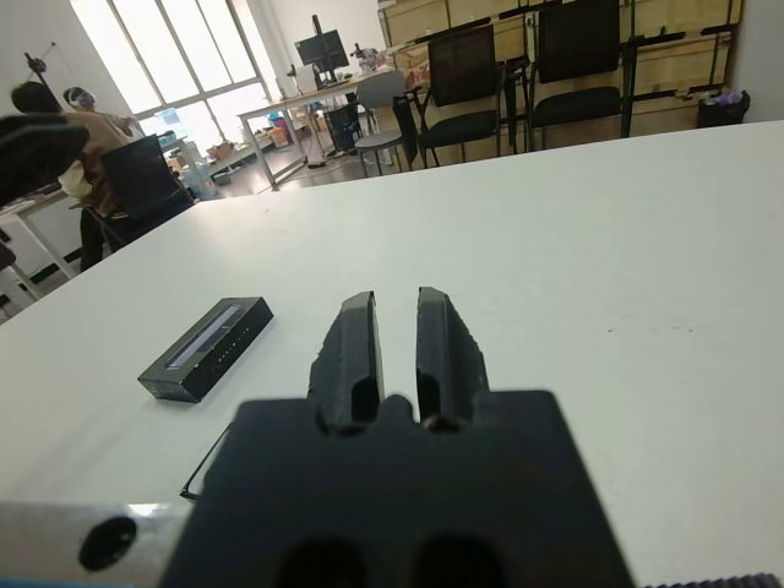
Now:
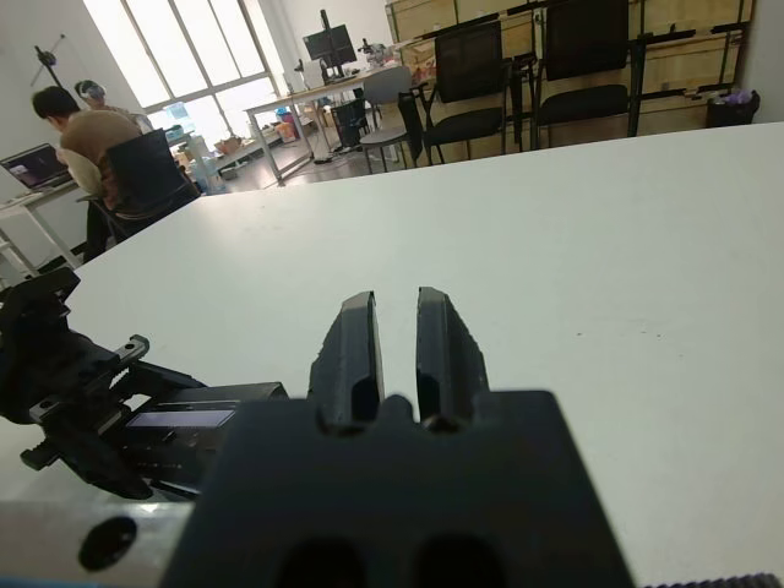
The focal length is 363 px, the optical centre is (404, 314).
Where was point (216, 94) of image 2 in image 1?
[207, 100]
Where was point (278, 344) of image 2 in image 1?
[284, 351]
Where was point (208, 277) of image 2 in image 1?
[208, 283]
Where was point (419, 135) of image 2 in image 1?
[414, 138]
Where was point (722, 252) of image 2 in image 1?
[735, 251]
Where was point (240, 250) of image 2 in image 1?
[240, 255]
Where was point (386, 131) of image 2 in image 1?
[381, 135]
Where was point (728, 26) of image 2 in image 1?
[717, 28]
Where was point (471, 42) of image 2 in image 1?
[463, 45]
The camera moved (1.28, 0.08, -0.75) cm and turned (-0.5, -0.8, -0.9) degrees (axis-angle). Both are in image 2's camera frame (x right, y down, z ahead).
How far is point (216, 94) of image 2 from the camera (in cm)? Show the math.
Match in image 1: (207, 100)
Lens distortion: small
Corrected for the turn = (207, 100) rotated by (0.5, 0.8, 0.9) degrees = (216, 94)
Shift in x = 216 - 216 = 0 px, too small to triangulate
Depth ≈ 411.1 cm
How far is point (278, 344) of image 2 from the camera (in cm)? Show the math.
Match in image 1: (284, 351)
Lens distortion: small
Corrected for the turn = (284, 351) rotated by (0.5, 0.8, 0.9) degrees = (289, 346)
Shift in x = 289 - 278 = 11 px
Pixels from centre = 289 - 404 = -115 px
Depth = (focal length · move right - pixels from centre · move ahead) / shift = (363 · 1.28 - (-115) · (-0.75)) / 11 = (464.64 - 86.25) / 11 = 378.39 / 11 = 34.4 cm
